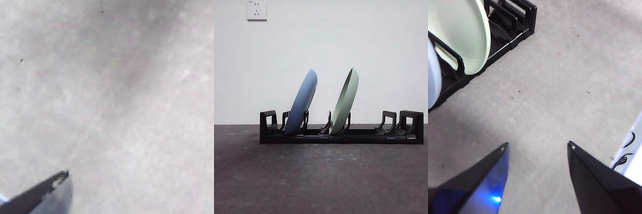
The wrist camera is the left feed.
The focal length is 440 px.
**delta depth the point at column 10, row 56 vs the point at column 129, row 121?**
~108 mm.

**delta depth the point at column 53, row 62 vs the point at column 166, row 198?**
~127 mm.

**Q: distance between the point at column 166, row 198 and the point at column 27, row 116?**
~208 mm.

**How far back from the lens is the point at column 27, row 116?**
~565 mm.

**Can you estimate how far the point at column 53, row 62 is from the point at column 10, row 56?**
~67 mm.

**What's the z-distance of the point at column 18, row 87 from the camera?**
~587 mm.

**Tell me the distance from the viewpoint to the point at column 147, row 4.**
~561 mm.

